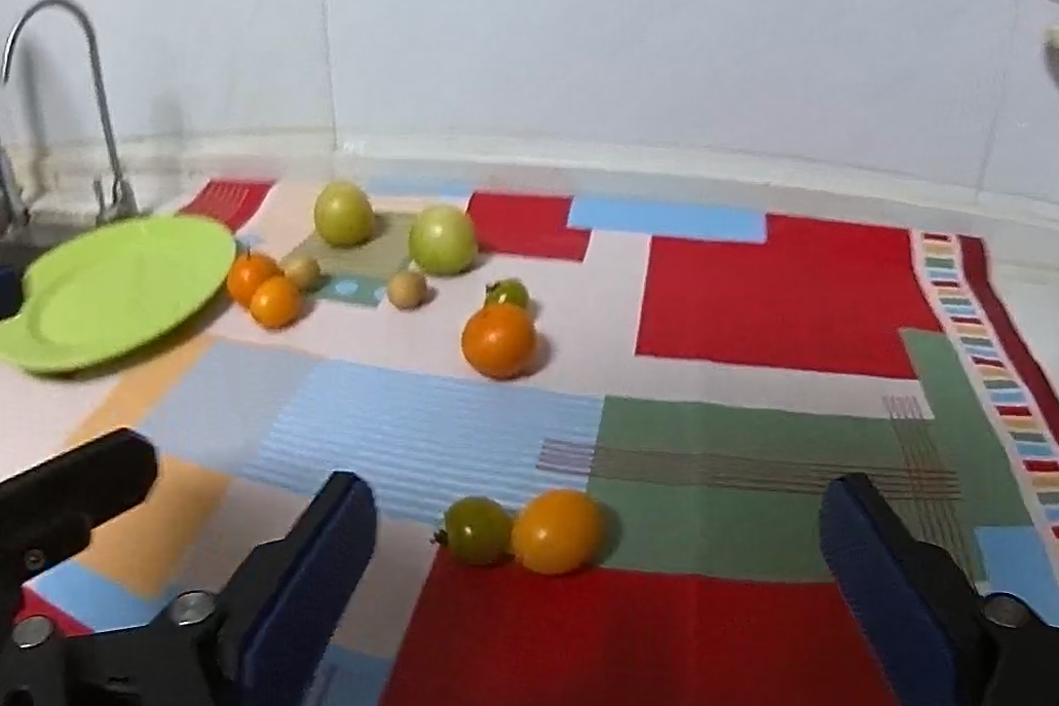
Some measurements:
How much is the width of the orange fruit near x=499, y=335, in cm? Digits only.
4.0
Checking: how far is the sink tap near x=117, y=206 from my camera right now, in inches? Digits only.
19.1
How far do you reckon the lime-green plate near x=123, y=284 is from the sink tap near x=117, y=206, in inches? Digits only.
6.0
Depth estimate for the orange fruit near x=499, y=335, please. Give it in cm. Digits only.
32.7
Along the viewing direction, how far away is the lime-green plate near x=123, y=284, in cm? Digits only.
39.7
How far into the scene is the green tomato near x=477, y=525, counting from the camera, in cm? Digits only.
23.0
